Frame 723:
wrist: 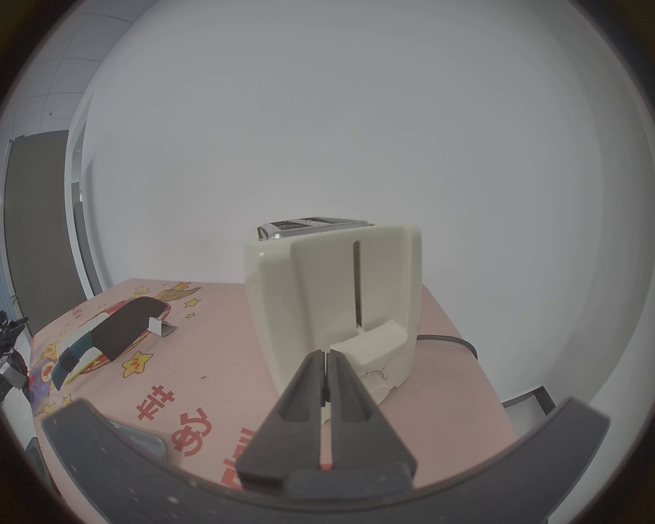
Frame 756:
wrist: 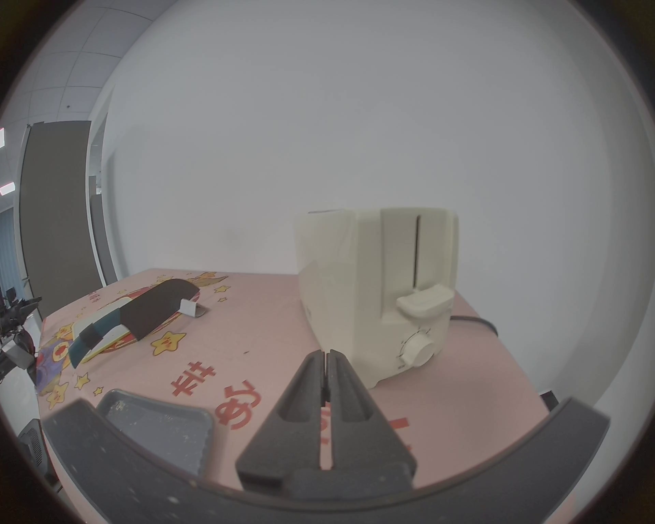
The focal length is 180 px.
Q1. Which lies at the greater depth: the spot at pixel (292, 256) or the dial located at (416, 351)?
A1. spot at pixel (292, 256)

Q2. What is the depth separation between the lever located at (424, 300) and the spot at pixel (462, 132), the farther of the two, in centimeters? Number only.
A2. 15.5

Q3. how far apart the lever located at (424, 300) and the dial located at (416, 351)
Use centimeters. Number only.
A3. 4.7

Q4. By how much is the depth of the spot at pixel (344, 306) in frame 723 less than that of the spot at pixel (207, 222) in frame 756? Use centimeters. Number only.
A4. 38.4

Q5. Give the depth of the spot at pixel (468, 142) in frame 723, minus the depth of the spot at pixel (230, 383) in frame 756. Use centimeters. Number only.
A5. 11.4

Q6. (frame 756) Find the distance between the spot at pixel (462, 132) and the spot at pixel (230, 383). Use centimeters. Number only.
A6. 59.0

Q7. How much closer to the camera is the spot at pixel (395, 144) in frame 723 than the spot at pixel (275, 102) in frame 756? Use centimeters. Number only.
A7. 5.4

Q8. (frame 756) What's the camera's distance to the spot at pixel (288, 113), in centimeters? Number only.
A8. 34.9

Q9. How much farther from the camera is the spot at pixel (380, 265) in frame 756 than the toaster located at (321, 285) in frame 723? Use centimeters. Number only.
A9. 2.1

